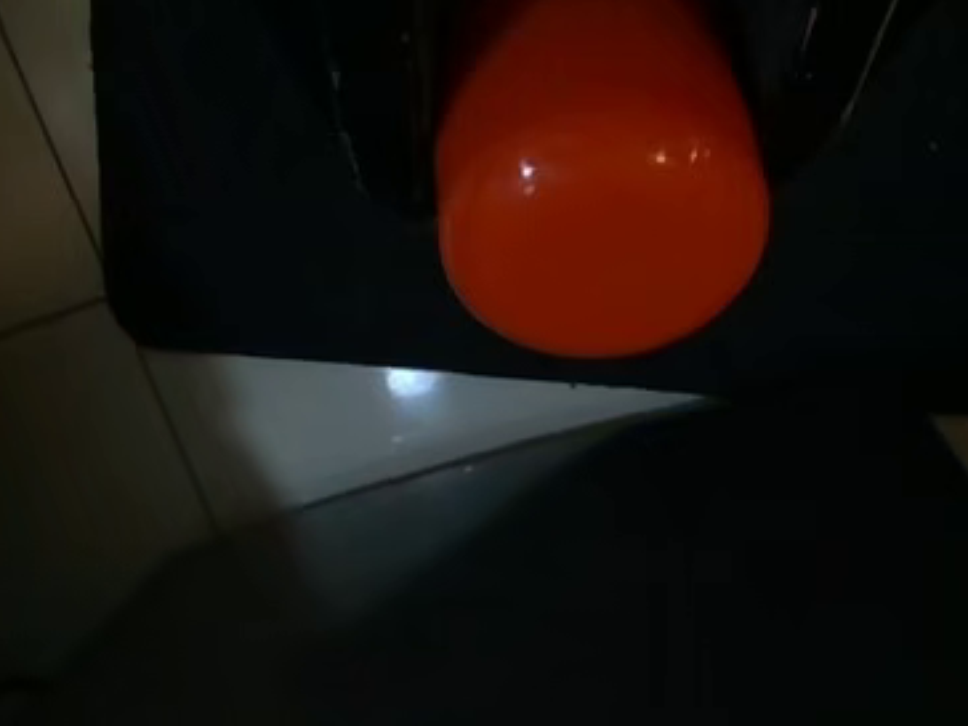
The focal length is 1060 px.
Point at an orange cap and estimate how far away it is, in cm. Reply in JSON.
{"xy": [597, 155], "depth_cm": 7.0}
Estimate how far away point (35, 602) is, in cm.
87.8
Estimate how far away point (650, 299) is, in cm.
8.0
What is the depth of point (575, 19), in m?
0.078
